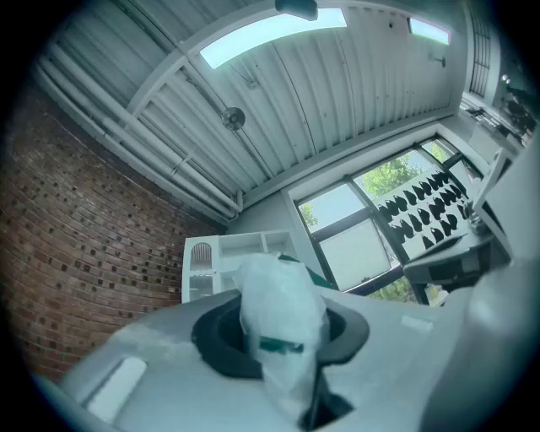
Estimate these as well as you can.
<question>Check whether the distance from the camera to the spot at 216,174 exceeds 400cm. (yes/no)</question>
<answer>No</answer>
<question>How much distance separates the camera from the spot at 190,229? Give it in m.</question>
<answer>I'd say 1.357m.</answer>
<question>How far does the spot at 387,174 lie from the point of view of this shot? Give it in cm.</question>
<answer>About 154.3cm from the camera.</answer>
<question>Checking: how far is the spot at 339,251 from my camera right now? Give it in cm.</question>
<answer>Roughly 154.9cm.</answer>
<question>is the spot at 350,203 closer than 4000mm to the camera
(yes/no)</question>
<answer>Yes</answer>
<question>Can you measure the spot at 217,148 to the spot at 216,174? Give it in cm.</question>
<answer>My estimate is 38.9cm.</answer>
